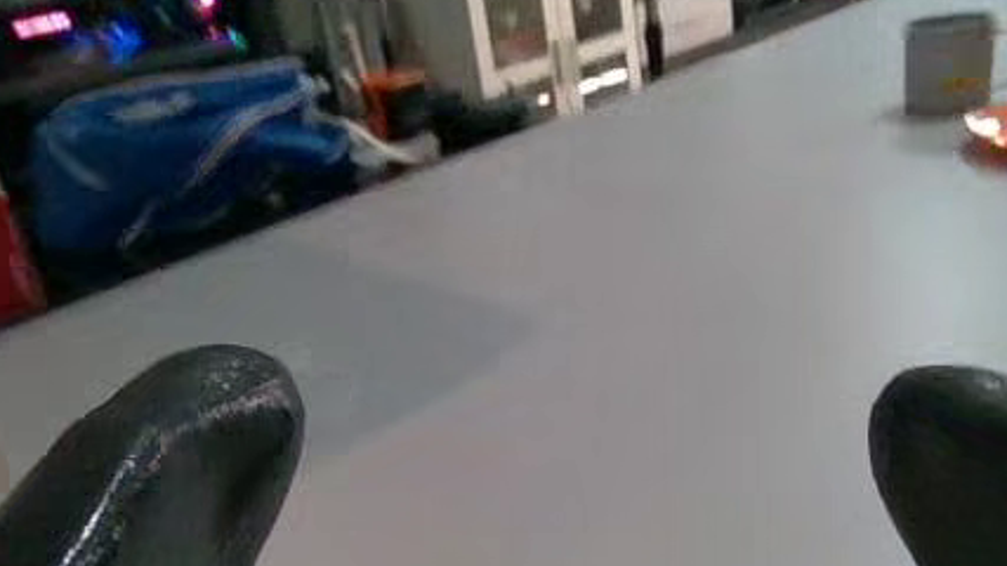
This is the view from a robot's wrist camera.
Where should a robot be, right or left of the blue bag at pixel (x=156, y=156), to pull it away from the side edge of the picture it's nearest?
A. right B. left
A
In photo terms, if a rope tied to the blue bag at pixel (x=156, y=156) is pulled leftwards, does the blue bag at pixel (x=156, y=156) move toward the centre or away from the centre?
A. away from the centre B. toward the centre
A
